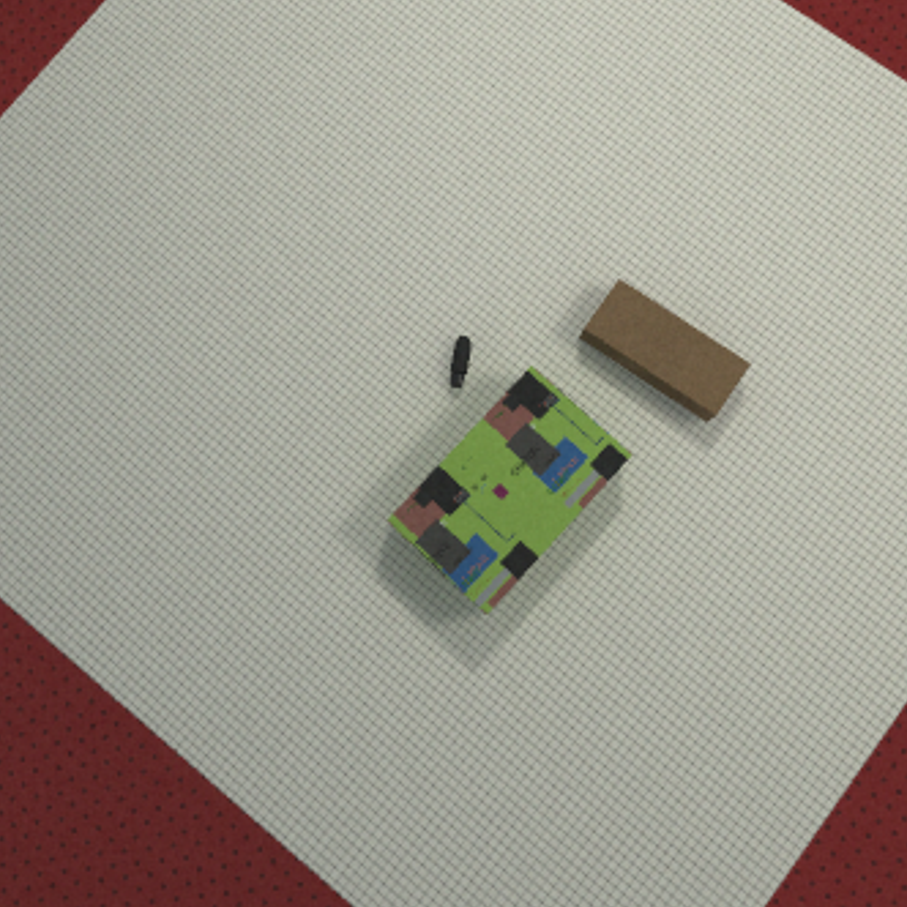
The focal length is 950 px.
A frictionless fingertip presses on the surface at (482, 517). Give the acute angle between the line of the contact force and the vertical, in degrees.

around 0°

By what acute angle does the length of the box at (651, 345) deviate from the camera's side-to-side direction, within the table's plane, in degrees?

around 35°

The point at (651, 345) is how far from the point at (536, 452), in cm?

around 14.7 cm

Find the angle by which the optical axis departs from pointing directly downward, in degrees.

around 8°

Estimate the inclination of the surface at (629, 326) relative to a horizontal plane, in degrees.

around 0°

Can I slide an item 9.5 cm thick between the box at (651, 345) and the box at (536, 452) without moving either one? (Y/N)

N

